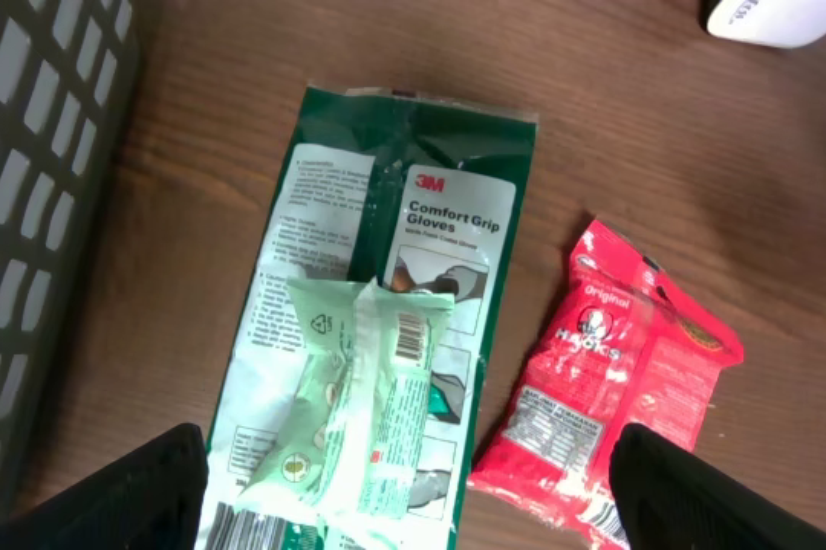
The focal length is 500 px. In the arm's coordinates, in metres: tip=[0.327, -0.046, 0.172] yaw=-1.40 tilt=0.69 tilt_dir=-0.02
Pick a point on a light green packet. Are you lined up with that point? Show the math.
Light green packet: pixel (334, 474)
Where the gripper would land if it went straight down: (356, 414)
Gap right in the image ≈ -0.009 m
Gap up in the image ≈ -0.026 m
Image right, in the arm's axes = (cos(yaw), sin(yaw)) = (cos(-1.40), sin(-1.40)) = (0.170, -0.985)
Image up, in the arm's axes = (-sin(yaw), cos(yaw)) = (0.985, 0.170)
Move = gap right × image right + gap up × image up = -0.009 × (0.170, -0.985) + (-0.026) × (0.985, 0.170) = (-0.027, 0.004) m
Target = tip + move = (0.327, -0.046) + (-0.027, 0.004) = (0.300, -0.042) m
Length of the move = √((-0.027)² + 0.004²) = 0.027 m
Lined up (within 0.02 m)? 0.027 ≥ 0.02, so no
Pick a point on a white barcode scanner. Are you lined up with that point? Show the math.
White barcode scanner: pixel (783, 23)
Where the gripper would land if it went straight down: (356, 414)
Gap right in the image ≈ 0.282 m
Gap up in the image ≈ 0.257 m
Image right, in the arm's axes = (cos(yaw), sin(yaw)) = (cos(-1.40), sin(-1.40)) = (0.170, -0.985)
Image up, in the arm's axes = (-sin(yaw), cos(yaw)) = (0.985, 0.170)
Move = gap right × image right + gap up × image up = 0.282 × (0.170, -0.985) + 0.257 × (0.985, 0.170) = (0.301, -0.234) m
Target = tip + move = (0.327, -0.046) + (0.301, -0.234) = (0.628, -0.280) m
Length of the move = √(0.301² + (-0.234)²) = 0.381 m
Lined up (within 0.02 m)? 0.381 ≥ 0.02, so no
